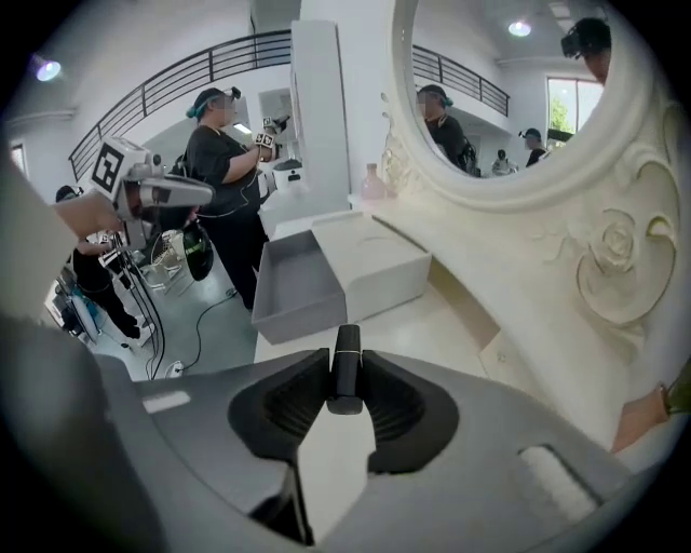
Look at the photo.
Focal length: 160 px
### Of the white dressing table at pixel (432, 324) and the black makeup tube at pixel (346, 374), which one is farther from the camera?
the white dressing table

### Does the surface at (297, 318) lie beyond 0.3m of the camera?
nope

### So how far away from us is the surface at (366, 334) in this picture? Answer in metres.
0.228m

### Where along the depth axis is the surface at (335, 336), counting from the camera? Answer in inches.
9.1in

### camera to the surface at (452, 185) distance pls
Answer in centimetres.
25.7cm

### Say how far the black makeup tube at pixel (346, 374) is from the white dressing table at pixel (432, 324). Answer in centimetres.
18.3cm

